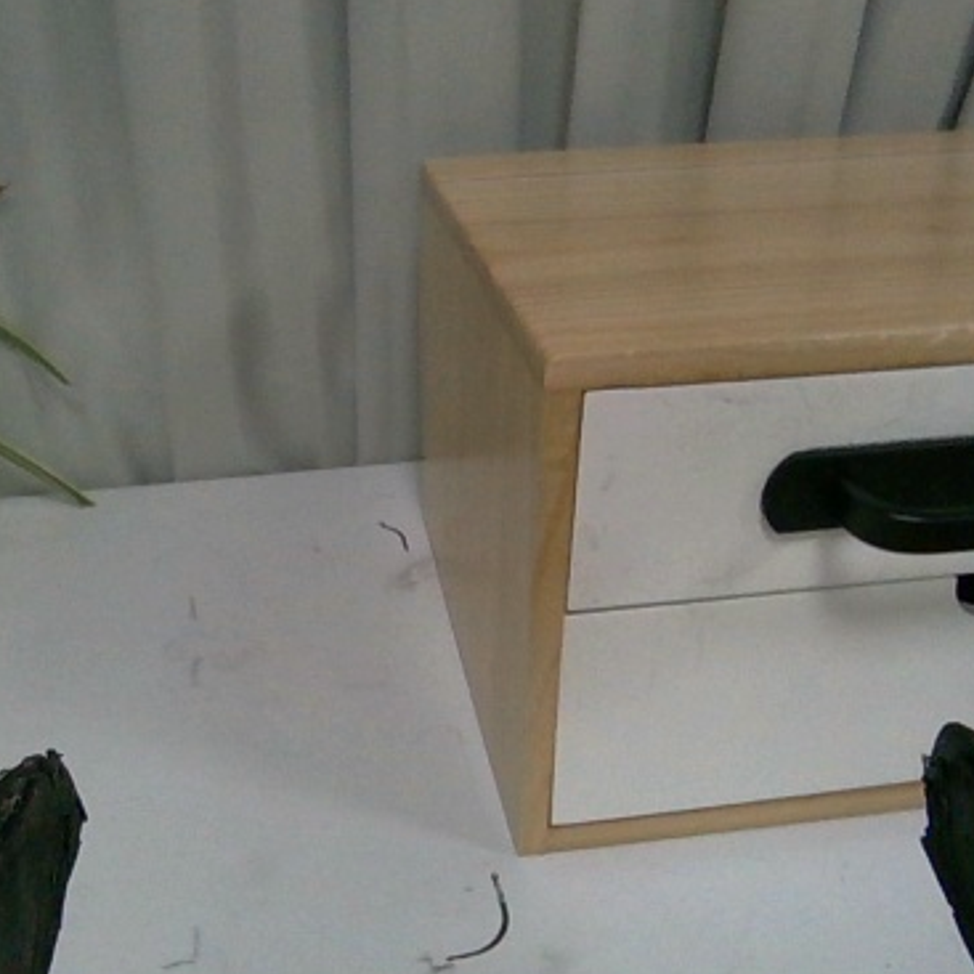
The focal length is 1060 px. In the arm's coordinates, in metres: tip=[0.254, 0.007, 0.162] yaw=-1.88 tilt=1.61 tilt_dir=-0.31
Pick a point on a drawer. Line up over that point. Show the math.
Drawer: pixel (667, 500)
Going straight down, the gripper lands: below the picture
Error right in the picture ≈ 0.086 m
Error up in the picture ≈ 0.214 m
Picture right, in the arm's axes = (cos(yaw), sin(yaw)) = (cos(-1.88), sin(-1.88)) = (-0.304, -0.953)
Picture up, in the arm's axes = (-sin(yaw), cos(yaw)) = (0.953, -0.304)
Move = error right * picture right + error up * picture up = 0.086 * (-0.304, -0.953) + 0.214 * (0.953, -0.304) = (0.178, -0.147) m
Goal = tip + move = (0.254, 0.007) + (0.178, -0.147) = (0.432, -0.140) m
Length of the move = sqrt(0.178^2 + (-0.147)^2) = 0.231 m
Already lined up (within 0.02 m)? 0.231 >= 0.02, so no
